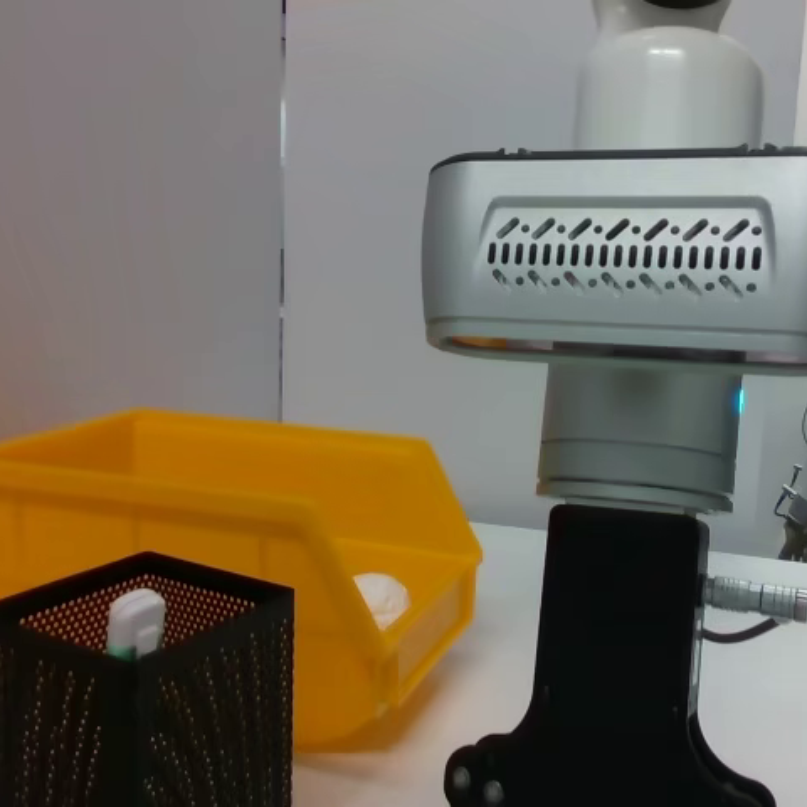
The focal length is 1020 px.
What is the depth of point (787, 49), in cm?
76.0
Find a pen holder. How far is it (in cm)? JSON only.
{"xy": [137, 688], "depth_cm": 29.4}
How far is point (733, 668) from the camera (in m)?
0.574
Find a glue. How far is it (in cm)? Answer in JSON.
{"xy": [137, 621], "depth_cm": 29.4}
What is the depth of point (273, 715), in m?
0.351
